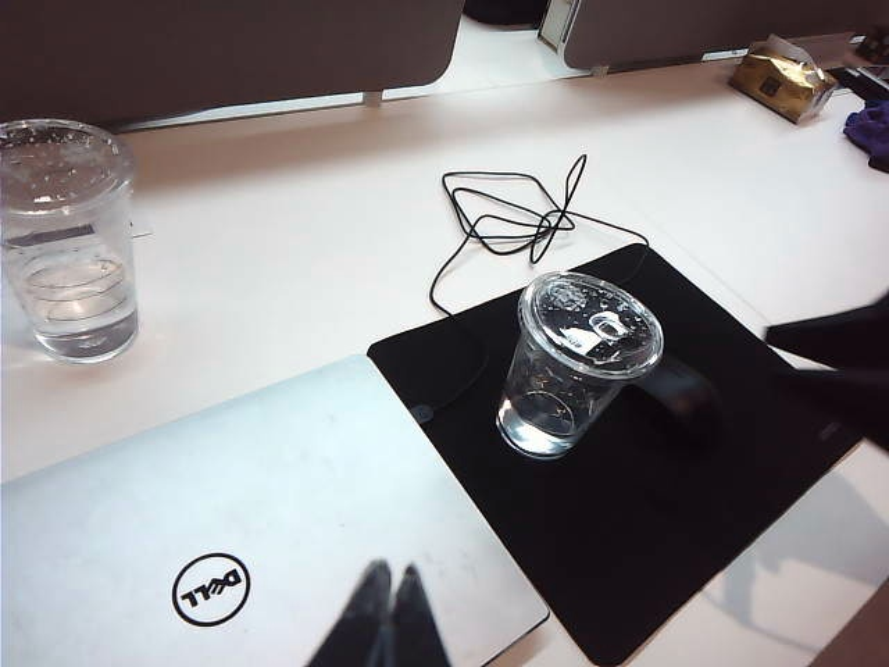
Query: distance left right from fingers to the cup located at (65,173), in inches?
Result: Estimate: 8.6 in to the left.
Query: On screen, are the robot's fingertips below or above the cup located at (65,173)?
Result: In the camera image, the robot's fingertips are below the cup located at (65,173).
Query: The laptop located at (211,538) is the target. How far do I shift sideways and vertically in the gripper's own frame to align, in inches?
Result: Go 5.3 in to the left and 8.0 in down.
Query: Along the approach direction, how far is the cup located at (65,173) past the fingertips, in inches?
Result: Roughly 11.7 in ahead of the tips.
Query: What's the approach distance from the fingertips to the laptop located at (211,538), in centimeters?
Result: 19.9 cm along the approach axis.
